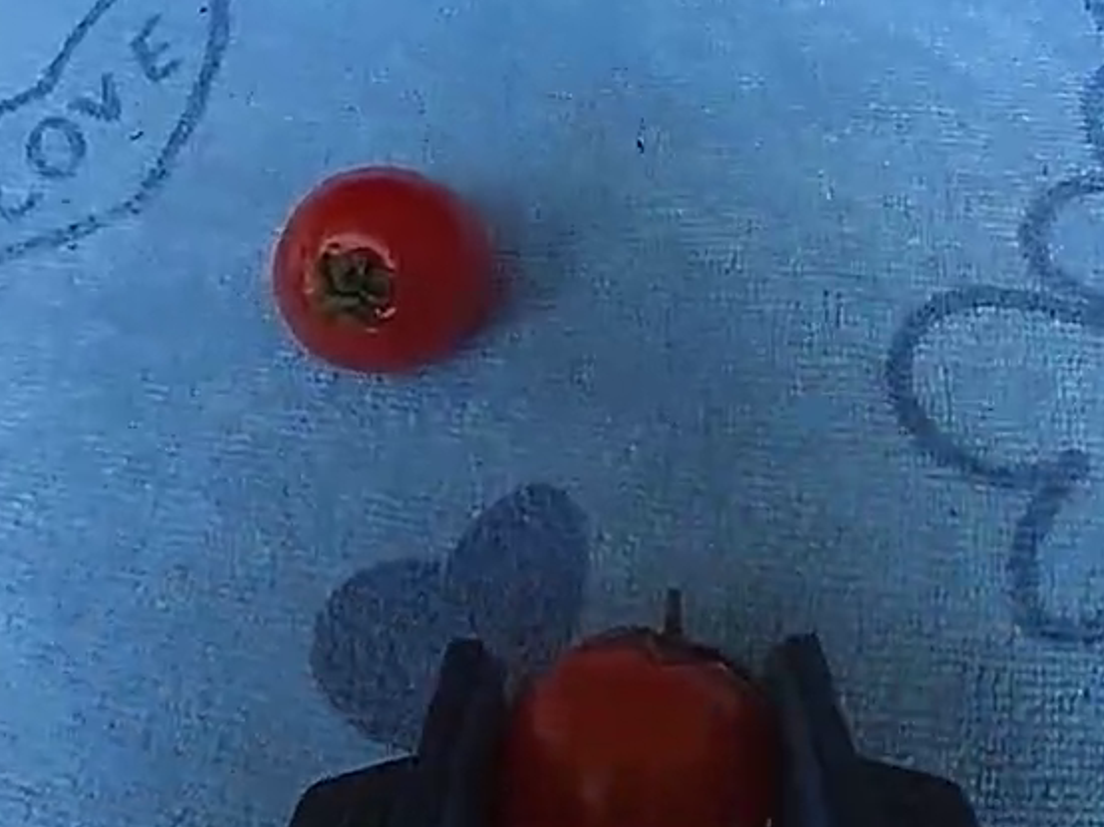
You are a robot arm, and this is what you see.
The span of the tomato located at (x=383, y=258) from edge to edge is 29 millimeters.
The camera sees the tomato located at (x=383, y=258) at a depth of 153 millimeters.
